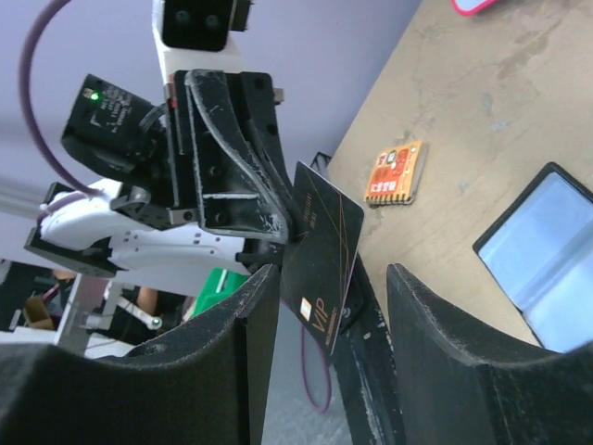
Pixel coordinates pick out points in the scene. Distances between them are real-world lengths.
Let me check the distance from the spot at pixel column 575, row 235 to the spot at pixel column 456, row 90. 25.8 cm
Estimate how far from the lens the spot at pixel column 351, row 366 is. 50.2 cm
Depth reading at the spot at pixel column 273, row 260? 51.0 cm
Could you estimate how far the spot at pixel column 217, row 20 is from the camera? 26.1 cm
